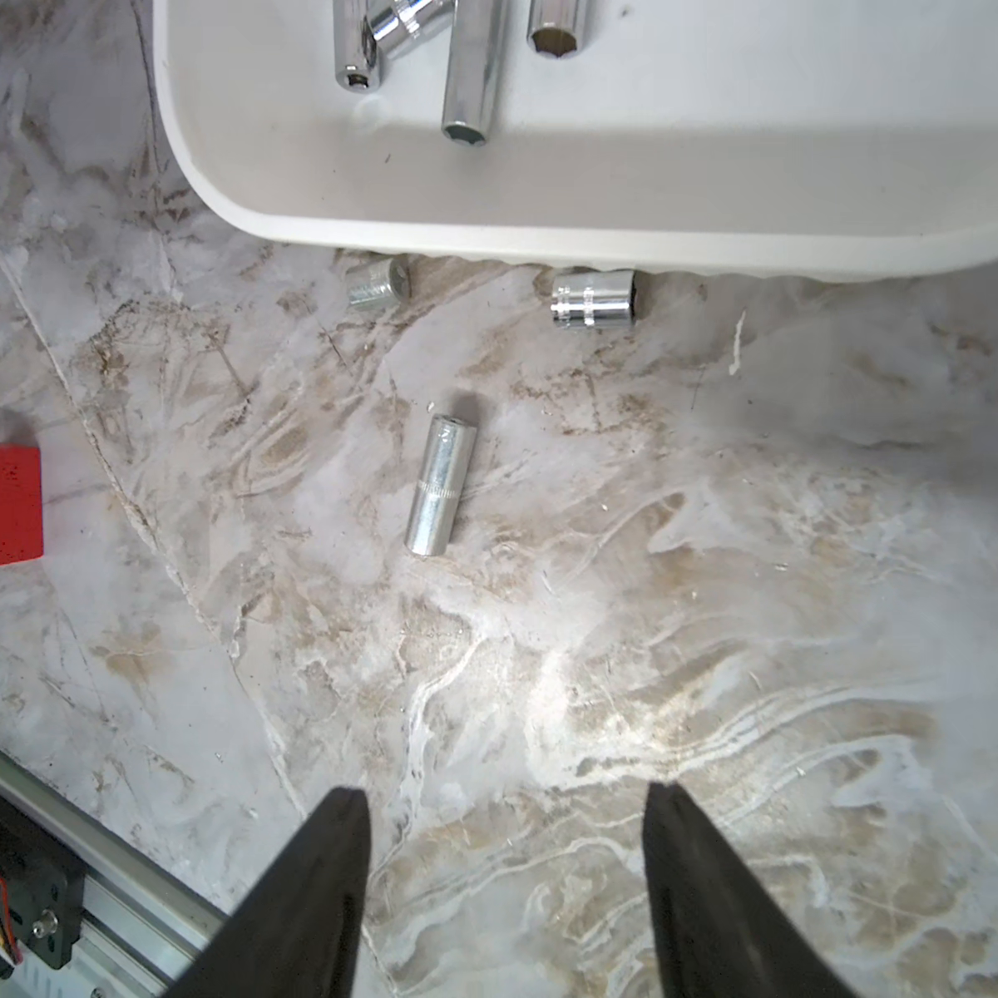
Question: Leave the rightmost of the two items and take the other. Which one gets taken, the long socket seen at <440, 483> or the stubby socket seen at <594, 298>?
Answer: the long socket

Question: For someone facing the camera, would it be right to tell them the stubby socket seen at <594, 298> is on their right compared to the long socket seen at <440, 483>?
Answer: no

